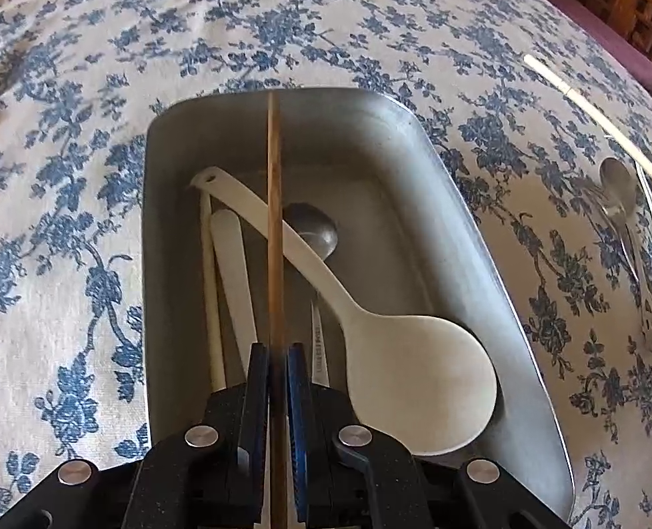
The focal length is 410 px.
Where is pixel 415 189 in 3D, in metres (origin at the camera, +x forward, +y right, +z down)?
(0.192, 0.043, -0.036)

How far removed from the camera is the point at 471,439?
0.139m

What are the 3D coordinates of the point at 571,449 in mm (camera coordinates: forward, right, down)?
(162, 124, 91)

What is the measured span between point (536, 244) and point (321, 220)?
133 mm

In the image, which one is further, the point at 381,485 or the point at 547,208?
the point at 547,208

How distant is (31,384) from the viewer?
140 millimetres

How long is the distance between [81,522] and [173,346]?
94 mm

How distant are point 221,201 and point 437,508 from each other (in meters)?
0.162

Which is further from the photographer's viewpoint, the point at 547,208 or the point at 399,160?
the point at 547,208

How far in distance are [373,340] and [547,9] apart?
71.5 centimetres

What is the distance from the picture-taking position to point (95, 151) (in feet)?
0.701

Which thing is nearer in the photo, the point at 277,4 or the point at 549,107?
the point at 549,107

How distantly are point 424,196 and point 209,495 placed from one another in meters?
0.154

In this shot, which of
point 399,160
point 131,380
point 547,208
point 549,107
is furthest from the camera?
point 549,107

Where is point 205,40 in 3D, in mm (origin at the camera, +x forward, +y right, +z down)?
(295, -97, -187)

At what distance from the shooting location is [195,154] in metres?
0.187

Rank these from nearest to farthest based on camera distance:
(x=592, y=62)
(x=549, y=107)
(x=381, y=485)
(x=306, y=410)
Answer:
1. (x=381, y=485)
2. (x=306, y=410)
3. (x=549, y=107)
4. (x=592, y=62)

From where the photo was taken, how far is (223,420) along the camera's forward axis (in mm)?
88

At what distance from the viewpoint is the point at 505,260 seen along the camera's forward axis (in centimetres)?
21.6

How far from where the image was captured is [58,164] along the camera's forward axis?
206 mm

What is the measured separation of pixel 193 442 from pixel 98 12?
0.440m

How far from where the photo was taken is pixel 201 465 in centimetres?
7.3

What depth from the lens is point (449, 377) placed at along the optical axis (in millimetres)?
151
